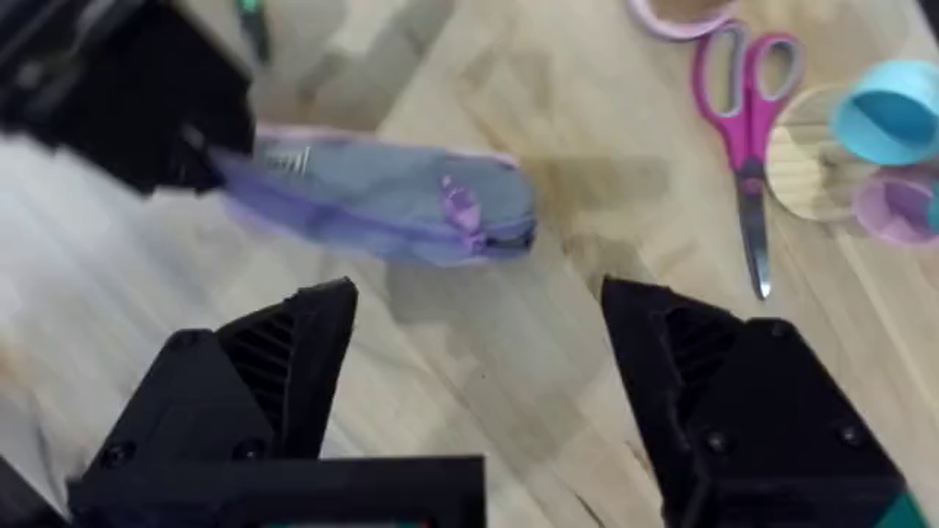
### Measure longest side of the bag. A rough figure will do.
18 cm.

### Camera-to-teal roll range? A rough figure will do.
32 cm.

